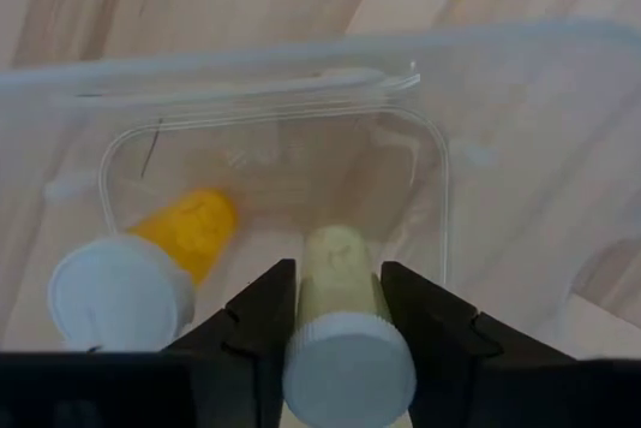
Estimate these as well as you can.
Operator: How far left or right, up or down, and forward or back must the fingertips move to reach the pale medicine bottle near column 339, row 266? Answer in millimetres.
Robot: The end effector reaches the pale medicine bottle near column 339, row 266 with its fingertips after moving 2 millimetres left, 7 millimetres up and 4 millimetres back.
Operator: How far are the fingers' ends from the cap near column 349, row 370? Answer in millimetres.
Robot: The gap from the gripper tips to the cap near column 349, row 370 is around 37 millimetres.
